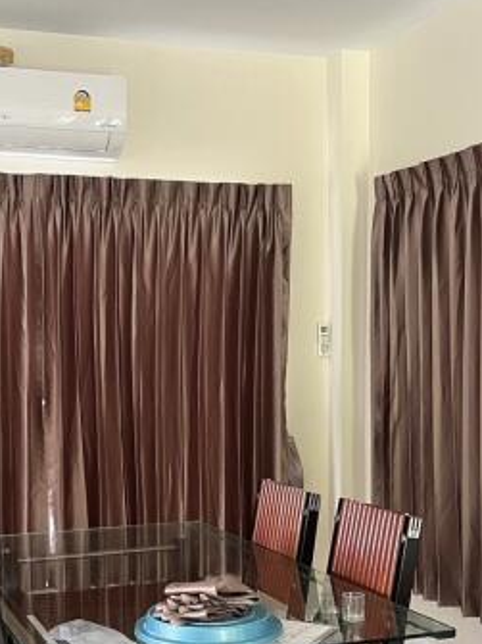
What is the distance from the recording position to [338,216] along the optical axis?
4.81 meters

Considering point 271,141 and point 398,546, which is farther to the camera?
point 271,141

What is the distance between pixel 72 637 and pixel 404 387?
8.11 ft

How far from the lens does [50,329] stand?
14.0ft

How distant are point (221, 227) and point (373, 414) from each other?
1067 mm

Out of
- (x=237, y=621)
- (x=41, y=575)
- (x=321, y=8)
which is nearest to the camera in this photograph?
(x=237, y=621)

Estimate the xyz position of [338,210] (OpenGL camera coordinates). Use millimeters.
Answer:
(441, 501, -4811)

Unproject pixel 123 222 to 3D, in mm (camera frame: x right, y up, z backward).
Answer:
(-504, 425, -4423)

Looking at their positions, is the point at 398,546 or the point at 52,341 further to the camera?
the point at 52,341

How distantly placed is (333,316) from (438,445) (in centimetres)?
95

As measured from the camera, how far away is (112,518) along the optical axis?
4.36 m

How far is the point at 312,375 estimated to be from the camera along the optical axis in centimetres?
487

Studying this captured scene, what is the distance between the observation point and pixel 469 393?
3.96 metres

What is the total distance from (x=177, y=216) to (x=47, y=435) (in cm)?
111

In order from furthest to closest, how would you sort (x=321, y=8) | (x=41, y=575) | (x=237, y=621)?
1. (x=321, y=8)
2. (x=41, y=575)
3. (x=237, y=621)

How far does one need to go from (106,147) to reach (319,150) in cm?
109

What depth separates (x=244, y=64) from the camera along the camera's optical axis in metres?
4.80

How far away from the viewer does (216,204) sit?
4.60m

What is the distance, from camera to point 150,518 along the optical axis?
442 centimetres

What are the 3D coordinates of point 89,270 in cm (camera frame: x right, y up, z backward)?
(-65, 22, -435)

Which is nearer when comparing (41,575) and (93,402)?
(41,575)

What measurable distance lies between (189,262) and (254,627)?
248 cm

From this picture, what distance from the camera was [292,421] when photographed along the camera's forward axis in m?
4.81
